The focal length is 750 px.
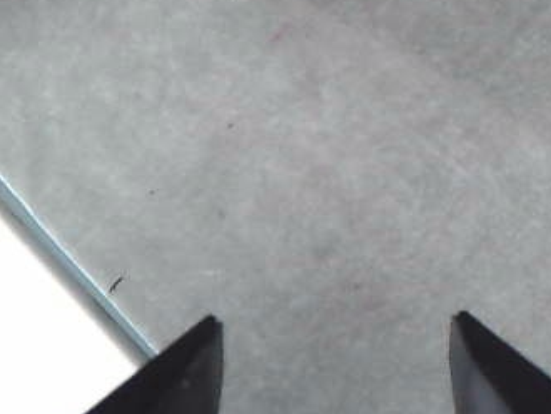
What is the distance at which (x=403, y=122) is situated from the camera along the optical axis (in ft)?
1.067

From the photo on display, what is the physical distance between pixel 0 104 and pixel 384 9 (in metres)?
0.221

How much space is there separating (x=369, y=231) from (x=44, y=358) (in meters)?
0.166

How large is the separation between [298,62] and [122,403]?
0.278 meters

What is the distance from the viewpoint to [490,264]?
0.961 feet

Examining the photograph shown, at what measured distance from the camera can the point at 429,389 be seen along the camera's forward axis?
0.950ft

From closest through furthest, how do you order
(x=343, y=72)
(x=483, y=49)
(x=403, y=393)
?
(x=403, y=393) → (x=483, y=49) → (x=343, y=72)

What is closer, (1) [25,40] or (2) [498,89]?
(2) [498,89]

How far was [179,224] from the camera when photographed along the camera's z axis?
35.8 centimetres

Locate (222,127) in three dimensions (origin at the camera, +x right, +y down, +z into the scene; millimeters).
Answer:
(-25, -38, 363)

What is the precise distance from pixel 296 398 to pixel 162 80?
6.86 inches

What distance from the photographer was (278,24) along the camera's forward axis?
0.367 meters

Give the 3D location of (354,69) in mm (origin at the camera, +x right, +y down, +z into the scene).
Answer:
(37, -64, 343)

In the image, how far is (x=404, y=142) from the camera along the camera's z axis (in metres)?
0.322

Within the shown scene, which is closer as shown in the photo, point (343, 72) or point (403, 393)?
point (403, 393)

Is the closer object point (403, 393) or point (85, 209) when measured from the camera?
point (403, 393)

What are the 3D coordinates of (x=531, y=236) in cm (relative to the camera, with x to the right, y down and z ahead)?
(10.0, 1.2, 28.9)

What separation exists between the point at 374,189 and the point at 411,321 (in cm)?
5.9

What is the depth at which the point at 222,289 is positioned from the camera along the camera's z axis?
13.33 inches

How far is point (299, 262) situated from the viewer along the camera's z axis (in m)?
0.326

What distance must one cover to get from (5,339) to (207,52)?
170mm

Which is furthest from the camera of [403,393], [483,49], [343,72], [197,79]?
[197,79]

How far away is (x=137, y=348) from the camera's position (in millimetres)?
353
